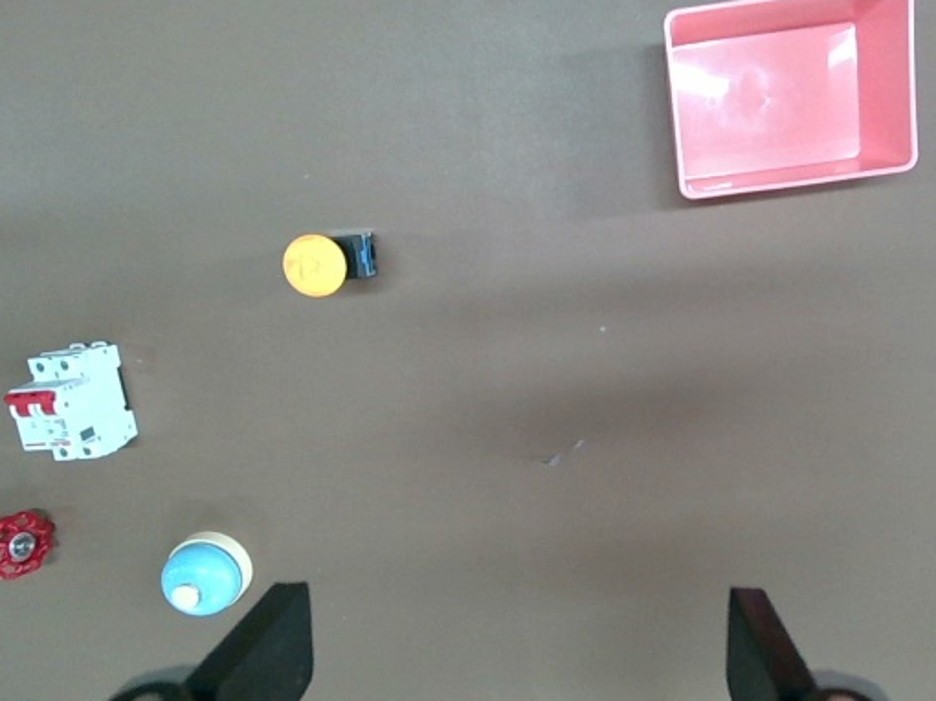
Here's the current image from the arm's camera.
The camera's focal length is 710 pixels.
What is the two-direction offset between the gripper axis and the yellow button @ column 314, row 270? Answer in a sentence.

Shift it 0.148m left and 0.075m up.

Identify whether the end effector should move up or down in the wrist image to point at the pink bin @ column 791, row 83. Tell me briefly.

Up from the camera's view.

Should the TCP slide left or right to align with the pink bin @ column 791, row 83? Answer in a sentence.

Pretty sure it's right.

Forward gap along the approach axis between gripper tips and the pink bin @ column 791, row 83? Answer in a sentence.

That'd be 0.344m.

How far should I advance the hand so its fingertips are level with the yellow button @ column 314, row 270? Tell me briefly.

0.290m forward.

